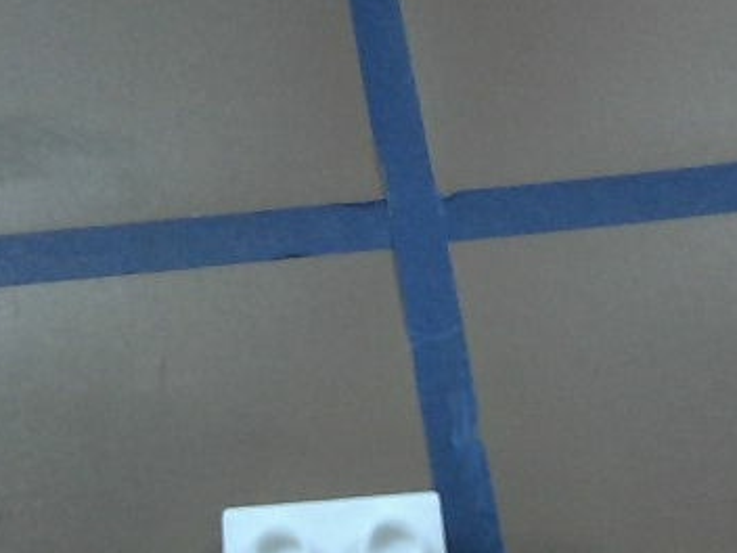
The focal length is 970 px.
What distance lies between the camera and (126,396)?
165 mm

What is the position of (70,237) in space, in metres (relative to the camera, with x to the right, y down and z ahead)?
(-0.054, -0.007, 0.176)

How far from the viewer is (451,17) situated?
19.9 centimetres

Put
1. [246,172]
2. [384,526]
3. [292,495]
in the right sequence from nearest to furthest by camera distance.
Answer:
[384,526]
[292,495]
[246,172]

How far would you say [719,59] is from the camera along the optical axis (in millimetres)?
199

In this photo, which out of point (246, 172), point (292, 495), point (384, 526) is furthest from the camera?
point (246, 172)

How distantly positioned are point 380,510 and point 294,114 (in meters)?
0.082

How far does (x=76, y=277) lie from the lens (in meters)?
0.173

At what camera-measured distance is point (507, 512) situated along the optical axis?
162 mm

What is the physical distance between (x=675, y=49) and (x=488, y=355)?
0.077 m

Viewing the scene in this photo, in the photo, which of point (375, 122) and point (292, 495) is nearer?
point (292, 495)

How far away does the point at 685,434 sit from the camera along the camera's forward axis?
16.9 centimetres

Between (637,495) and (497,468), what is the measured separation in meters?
0.024

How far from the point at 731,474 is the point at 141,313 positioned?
10.5cm

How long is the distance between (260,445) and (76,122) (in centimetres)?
7.2

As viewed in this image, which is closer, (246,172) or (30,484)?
(30,484)

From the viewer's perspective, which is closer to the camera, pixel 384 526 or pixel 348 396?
pixel 384 526

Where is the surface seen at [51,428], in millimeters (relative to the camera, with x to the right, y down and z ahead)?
(-54, 26, 163)

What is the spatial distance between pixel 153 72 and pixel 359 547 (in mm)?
103

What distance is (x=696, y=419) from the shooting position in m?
0.170

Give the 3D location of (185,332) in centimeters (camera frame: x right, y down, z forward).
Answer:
(-3.2, 1.0, 17.0)

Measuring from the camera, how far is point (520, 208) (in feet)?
0.602

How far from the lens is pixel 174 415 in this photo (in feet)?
0.540
